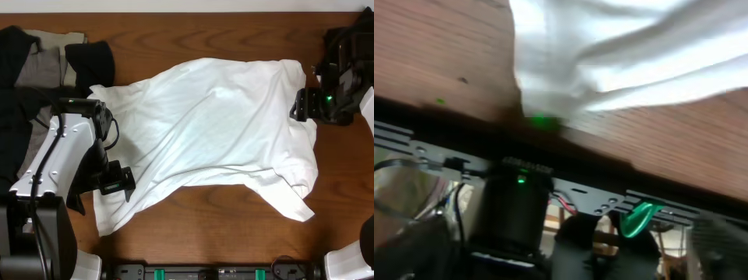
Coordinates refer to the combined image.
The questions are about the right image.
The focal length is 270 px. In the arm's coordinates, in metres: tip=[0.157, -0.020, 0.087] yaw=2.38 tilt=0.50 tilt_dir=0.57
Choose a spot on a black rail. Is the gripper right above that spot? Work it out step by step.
Black rail: at (390, 129)
Where the gripper would land: (593, 52)
Offset right in the image ≈ -0.173 m
Offset up in the image ≈ -0.089 m
Image right, in the arm's axes = (cos(yaw), sin(yaw)) = (cos(2.38), sin(2.38)) = (-0.724, 0.690)
Image up, in the arm's axes = (-sin(yaw), cos(yaw)) = (-0.690, -0.724)
Move = offset right * image right + offset up * image up = -0.173 * (-0.724, 0.690) + (-0.089) * (-0.690, -0.724) = (0.187, -0.055) m
Goal = tip + move = (0.157, -0.020) + (0.187, -0.055) = (0.344, -0.075) m
Length of the move = sqrt(0.187^2 + (-0.055)^2) = 0.195 m
Lined up (within 0.02 m)? 0.195 >= 0.02, so no
